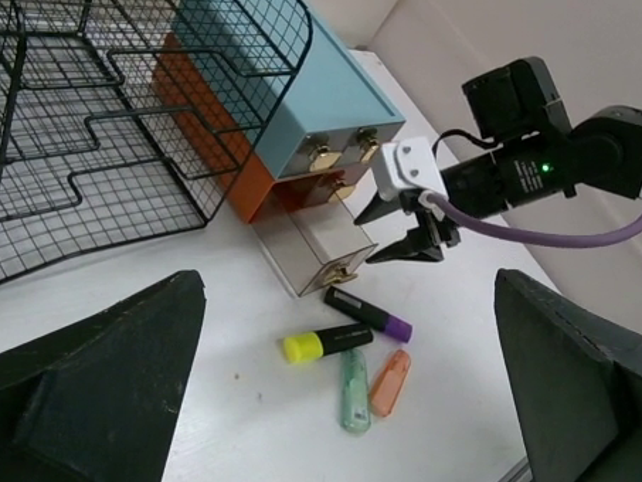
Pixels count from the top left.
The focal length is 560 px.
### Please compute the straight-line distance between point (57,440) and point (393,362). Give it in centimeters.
52.3 centimeters or so.

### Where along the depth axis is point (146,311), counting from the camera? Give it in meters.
0.117 meters from the camera.

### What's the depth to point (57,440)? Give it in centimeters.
I'd say 8.4 centimeters.

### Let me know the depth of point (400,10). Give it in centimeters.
That's 99.7 centimeters.

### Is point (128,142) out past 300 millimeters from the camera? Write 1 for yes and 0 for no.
1

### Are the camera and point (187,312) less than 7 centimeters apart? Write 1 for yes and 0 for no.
0

